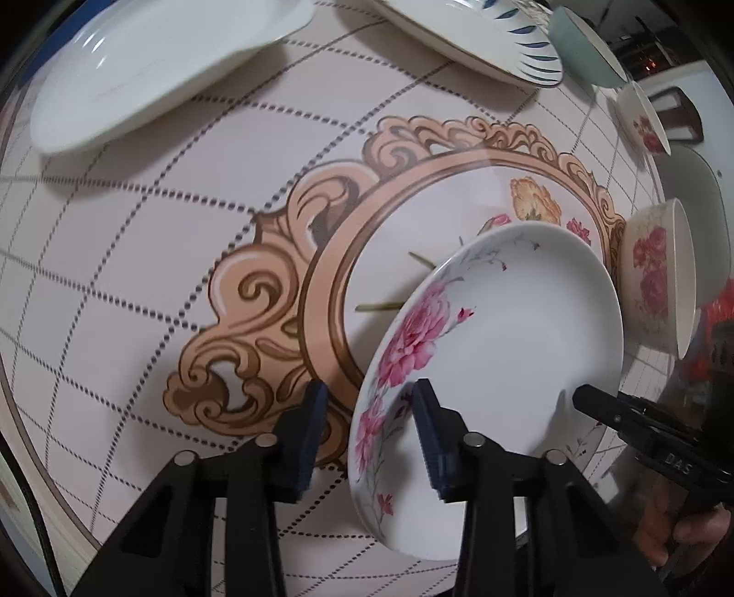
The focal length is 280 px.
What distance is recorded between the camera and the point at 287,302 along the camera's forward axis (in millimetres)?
118

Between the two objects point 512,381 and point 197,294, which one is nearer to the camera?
point 197,294

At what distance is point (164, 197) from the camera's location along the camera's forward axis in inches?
4.00

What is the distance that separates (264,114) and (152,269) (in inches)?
3.67

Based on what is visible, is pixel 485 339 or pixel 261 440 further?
pixel 485 339

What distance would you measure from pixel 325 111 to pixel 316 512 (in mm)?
214

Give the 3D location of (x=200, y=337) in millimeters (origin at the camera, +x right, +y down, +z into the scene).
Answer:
(-77, 11, 111)

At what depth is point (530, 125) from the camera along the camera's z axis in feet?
0.449

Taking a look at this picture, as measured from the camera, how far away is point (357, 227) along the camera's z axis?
0.121 m

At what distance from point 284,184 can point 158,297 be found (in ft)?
0.263

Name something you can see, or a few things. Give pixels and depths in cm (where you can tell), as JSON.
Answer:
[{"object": "floral plate", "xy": [504, 348], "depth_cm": 13.7}, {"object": "pale green bowl", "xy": [583, 46]}, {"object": "patterned tablecloth", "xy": [137, 285], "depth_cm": 10.2}, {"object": "blue-leaf plate", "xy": [496, 41]}, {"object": "plain white plate", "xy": [152, 69]}]

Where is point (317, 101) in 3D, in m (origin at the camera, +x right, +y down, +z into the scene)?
(-0.026, -0.107, 0.112)

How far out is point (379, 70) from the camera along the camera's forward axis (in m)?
0.115

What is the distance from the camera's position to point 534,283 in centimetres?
13.2

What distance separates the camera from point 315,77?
11.0cm

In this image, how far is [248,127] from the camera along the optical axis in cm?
10.7

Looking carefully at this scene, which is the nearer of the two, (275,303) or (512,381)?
(275,303)

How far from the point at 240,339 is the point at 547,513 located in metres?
0.128
